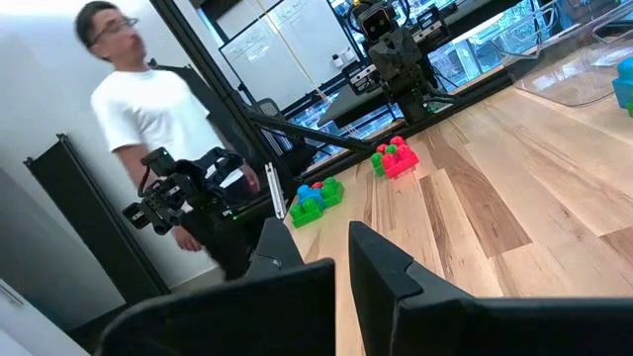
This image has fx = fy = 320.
Question: Please report the distance between the lens and the point at (208, 282).
Answer: approx. 2.98 metres

Question: What is the distance between the camera and the point at (49, 266)?
Answer: approx. 3.30 metres

Question: Give the depth of the point at (288, 57) relative to the camera.
Answer: approx. 3.25 metres

Question: distance from camera to the point at (161, 49)?
Answer: approx. 3.15 metres

Question: What distance separates the point at (383, 25) from the camera?
Answer: approx. 0.55 metres

Question: The point at (49, 266) to the point at (318, 90), how far?
Answer: approx. 3.34 metres

Question: Tell me the distance from the viewpoint to the point at (333, 54).
Answer: approx. 3.17 metres

Question: How far away does the point at (318, 90) sit from the point where this was shot?
Answer: approx. 3.31 metres

